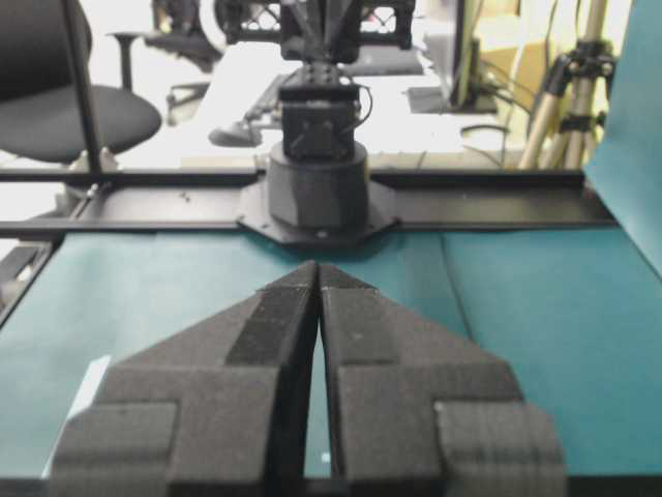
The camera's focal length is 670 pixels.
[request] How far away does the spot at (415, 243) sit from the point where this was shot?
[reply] approximately 76.9cm
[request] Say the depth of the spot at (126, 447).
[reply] approximately 7.8cm
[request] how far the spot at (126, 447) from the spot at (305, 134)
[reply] approximately 65.3cm
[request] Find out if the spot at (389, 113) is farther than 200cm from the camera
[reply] no
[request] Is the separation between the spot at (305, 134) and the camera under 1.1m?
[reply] yes
